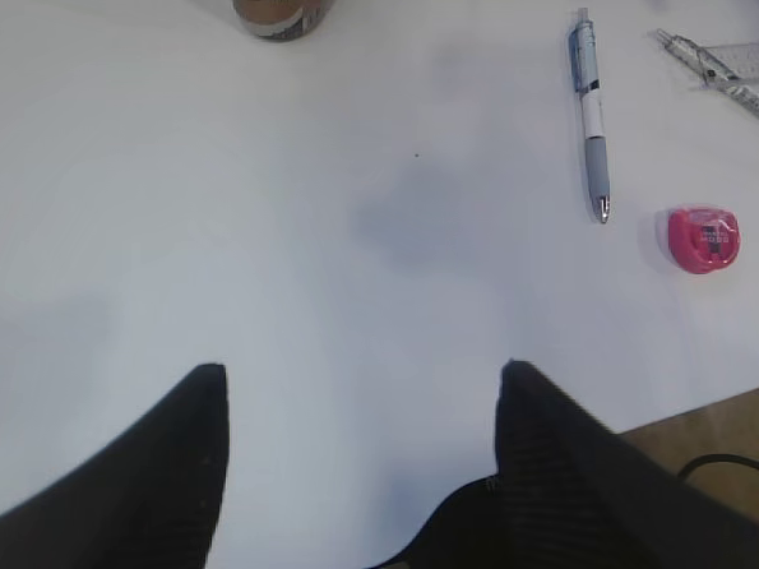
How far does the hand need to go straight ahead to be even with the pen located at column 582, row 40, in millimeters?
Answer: 336 millimeters
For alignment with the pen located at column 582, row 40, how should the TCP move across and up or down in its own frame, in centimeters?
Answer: 14.8 centimeters to the right, 4.8 centimeters up
